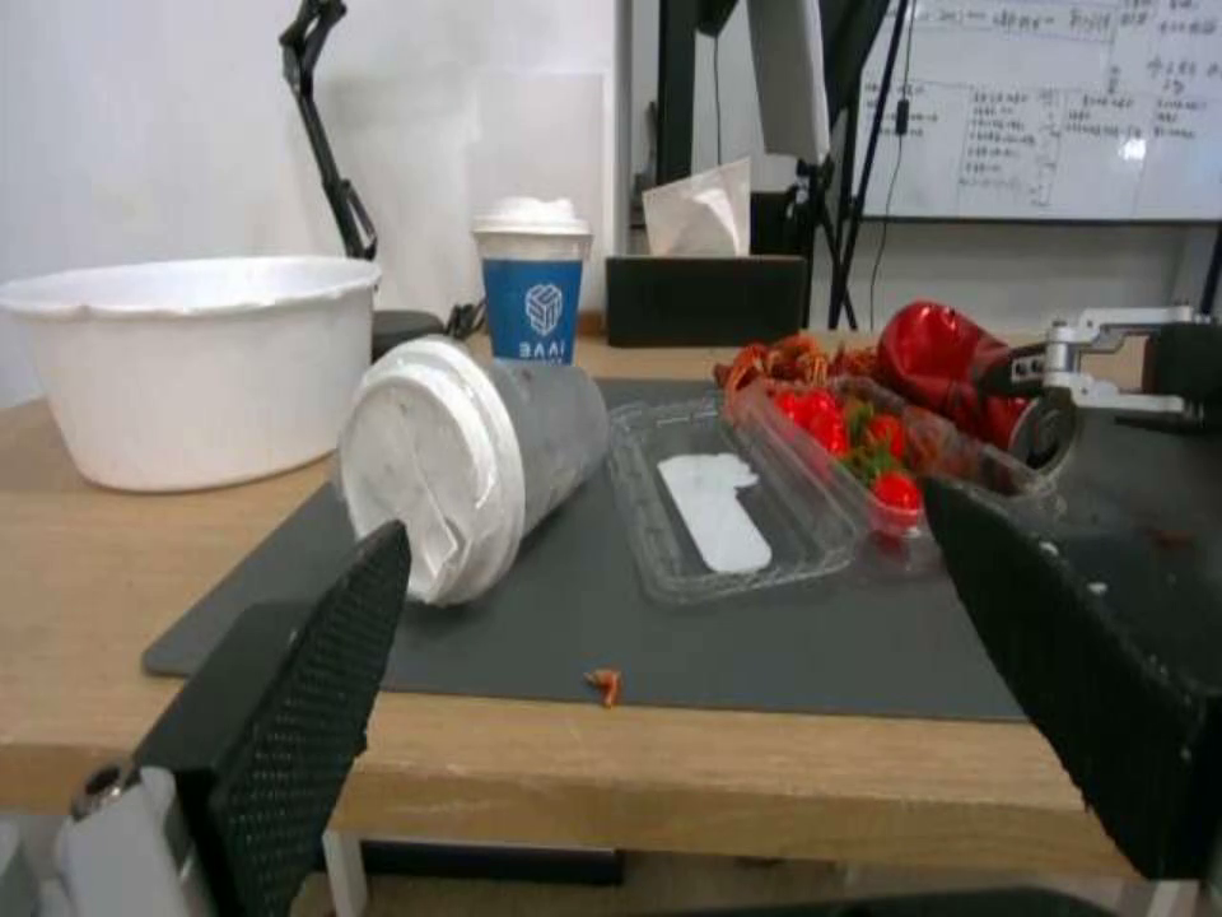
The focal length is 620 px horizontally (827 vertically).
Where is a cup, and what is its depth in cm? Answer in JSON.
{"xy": [532, 243], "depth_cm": 42.6}
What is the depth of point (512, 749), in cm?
21.1
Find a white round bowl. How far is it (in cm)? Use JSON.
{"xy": [192, 373], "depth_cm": 36.0}
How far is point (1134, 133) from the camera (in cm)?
226.5
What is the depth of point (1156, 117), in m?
2.250
